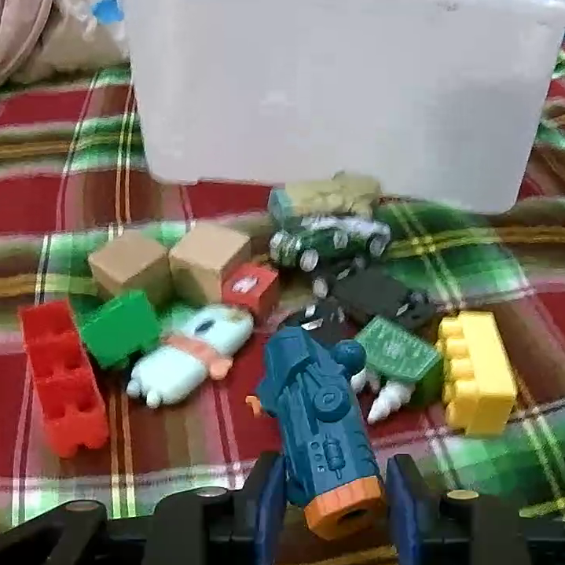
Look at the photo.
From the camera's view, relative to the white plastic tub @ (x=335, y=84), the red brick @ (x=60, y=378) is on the left.
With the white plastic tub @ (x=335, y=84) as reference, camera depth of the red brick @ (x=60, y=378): closer.
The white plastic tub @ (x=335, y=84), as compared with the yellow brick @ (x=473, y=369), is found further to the left in the image.
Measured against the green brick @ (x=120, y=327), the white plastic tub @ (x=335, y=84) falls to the right in the image.
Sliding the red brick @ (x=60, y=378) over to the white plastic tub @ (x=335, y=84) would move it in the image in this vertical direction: up.
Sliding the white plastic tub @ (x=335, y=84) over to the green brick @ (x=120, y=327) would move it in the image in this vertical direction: down.
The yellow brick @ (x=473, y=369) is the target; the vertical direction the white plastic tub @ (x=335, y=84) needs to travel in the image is down.
